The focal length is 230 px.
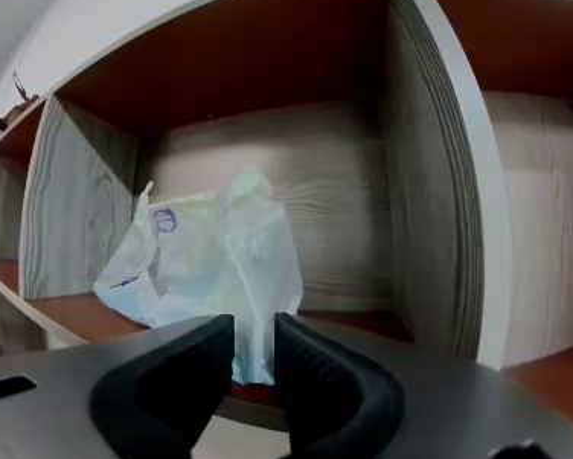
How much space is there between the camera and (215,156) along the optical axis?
0.781ft

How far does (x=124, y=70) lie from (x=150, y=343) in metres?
0.205

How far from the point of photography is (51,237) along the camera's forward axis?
0.151 m

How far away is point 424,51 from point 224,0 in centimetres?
11.5

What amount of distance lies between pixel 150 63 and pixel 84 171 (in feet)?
0.466

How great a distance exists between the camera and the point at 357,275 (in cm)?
20.7

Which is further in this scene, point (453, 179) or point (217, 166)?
point (217, 166)

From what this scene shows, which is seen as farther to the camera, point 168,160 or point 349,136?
point 168,160

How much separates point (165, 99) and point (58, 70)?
2.212 ft

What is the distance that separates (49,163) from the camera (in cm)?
14.3

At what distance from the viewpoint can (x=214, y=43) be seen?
127mm

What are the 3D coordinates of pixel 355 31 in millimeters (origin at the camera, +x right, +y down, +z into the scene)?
(54, -134, 125)

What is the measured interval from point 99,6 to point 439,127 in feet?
3.094

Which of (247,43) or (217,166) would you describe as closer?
(247,43)

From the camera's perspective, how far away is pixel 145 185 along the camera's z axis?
0.838ft

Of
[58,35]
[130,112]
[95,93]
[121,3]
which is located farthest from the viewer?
[58,35]

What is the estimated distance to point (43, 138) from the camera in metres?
0.132

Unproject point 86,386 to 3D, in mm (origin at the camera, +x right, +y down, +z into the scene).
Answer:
(-46, 41, 39)

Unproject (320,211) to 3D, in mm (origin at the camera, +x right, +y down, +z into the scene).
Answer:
(32, -17, 216)

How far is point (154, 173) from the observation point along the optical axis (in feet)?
0.833

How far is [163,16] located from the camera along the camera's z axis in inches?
3.93

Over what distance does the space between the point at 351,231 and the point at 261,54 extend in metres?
0.167

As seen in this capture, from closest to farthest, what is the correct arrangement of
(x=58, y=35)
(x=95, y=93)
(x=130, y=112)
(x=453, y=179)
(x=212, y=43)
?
(x=453, y=179) < (x=212, y=43) < (x=95, y=93) < (x=130, y=112) < (x=58, y=35)
